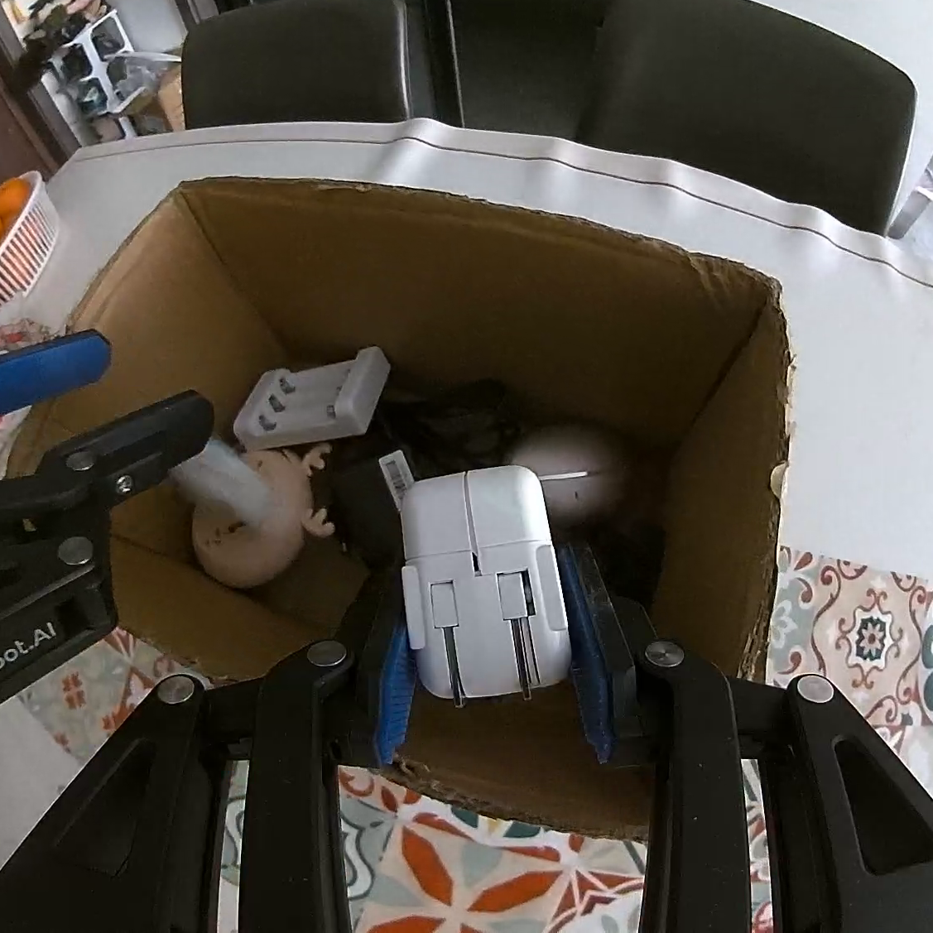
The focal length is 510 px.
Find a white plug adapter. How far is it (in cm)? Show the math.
Position in the image: (470, 518)
Edge pixels: (403, 596), (559, 575)
Size in the image = sqrt((559 - 403)^2 + (596 - 575)^2) = 157 px
Actual size: about 2.9 cm
Distance from the camera = focal length * actual size / size in the image = 510 * 2.9 / 157 = 9.4 cm
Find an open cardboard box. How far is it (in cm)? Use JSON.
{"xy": [733, 368], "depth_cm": 15.9}
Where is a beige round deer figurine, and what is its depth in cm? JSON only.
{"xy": [245, 544], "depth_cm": 20.8}
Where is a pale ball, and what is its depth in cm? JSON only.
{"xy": [568, 474], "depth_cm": 22.7}
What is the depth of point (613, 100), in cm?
48.3
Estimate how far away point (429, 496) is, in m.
0.096
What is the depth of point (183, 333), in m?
0.202
